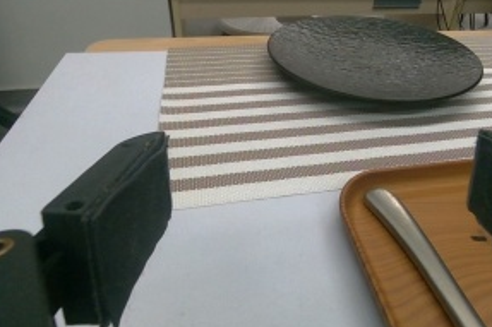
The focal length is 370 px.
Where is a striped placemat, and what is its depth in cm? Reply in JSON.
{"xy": [273, 139], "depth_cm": 27.3}
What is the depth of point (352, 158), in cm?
25.9
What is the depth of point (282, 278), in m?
0.179
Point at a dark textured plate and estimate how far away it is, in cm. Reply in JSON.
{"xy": [369, 57], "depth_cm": 39.0}
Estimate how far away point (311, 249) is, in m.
0.194
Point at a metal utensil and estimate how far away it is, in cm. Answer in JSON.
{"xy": [384, 204], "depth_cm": 21.2}
